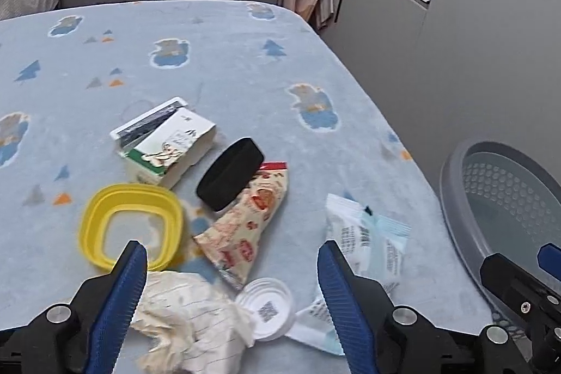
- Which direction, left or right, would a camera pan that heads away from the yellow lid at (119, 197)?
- right
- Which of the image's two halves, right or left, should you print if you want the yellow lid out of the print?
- right
